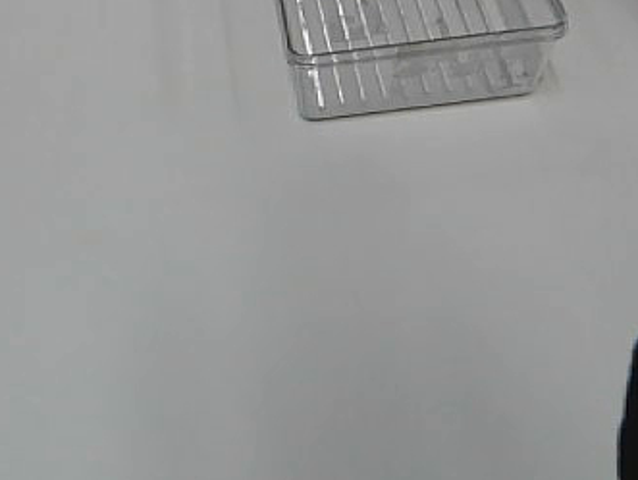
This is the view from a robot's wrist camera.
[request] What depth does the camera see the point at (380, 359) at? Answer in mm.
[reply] It's about 401 mm away.
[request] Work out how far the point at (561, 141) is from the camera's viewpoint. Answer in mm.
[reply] Roughly 471 mm.
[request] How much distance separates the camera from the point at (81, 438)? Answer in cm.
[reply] It's about 38.0 cm away.
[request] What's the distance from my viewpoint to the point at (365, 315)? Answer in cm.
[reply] Around 41.3 cm.
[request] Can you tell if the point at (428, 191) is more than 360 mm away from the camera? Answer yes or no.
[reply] yes
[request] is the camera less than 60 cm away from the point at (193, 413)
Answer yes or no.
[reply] yes
